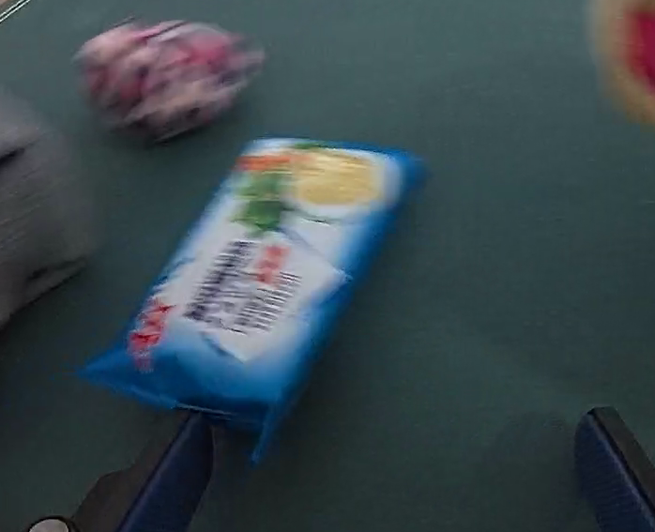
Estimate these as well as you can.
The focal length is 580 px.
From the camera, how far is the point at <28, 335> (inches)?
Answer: 6.6
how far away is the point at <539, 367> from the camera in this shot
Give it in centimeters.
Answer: 13.4
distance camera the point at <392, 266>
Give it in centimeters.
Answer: 16.0
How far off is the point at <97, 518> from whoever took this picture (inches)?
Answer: 3.0
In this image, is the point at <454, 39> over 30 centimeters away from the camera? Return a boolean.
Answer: false
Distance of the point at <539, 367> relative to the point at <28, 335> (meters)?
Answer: 0.152
